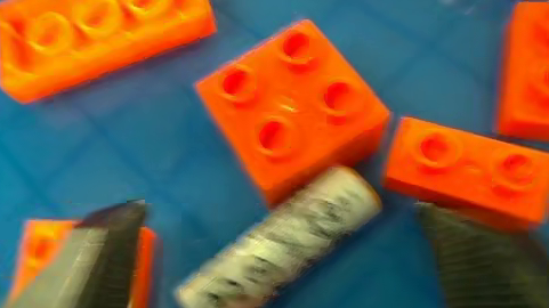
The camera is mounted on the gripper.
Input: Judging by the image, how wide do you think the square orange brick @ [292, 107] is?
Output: Around 3.3 centimeters.
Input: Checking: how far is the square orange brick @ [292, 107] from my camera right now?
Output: Around 10.4 centimeters.
